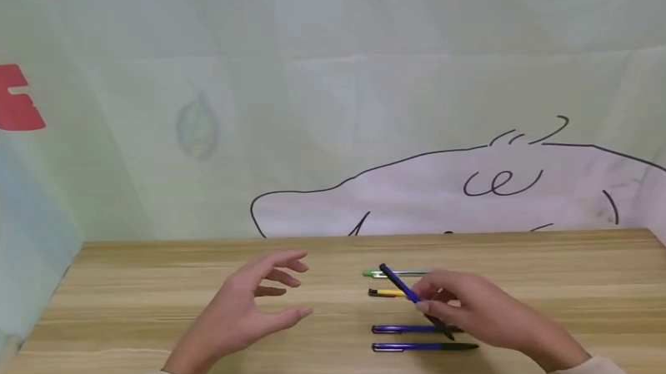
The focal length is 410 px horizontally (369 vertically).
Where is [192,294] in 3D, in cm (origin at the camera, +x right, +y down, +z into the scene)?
(-22.0, 18.6, 60.4)

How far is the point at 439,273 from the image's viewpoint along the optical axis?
0.49 metres

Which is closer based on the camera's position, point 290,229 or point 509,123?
point 509,123

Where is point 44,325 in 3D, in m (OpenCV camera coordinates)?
(-0.427, 0.226, 0.542)

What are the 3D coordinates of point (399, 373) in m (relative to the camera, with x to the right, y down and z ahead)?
(0.083, 0.263, 0.500)

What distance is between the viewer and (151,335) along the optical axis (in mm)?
535

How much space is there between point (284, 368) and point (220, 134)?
14.76 inches

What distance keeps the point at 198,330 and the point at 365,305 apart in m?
0.29

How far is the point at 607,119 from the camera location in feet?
2.06

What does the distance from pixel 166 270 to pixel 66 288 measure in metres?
0.16

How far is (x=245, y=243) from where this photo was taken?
0.70 metres

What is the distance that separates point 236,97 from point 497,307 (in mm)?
427

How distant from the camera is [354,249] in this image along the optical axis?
696mm

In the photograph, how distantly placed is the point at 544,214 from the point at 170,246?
2.104 feet

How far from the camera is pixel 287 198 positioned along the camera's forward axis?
0.69m

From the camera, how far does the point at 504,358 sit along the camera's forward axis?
0.53m

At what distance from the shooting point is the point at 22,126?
536 millimetres

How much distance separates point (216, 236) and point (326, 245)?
0.652ft

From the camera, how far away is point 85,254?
2.155 ft
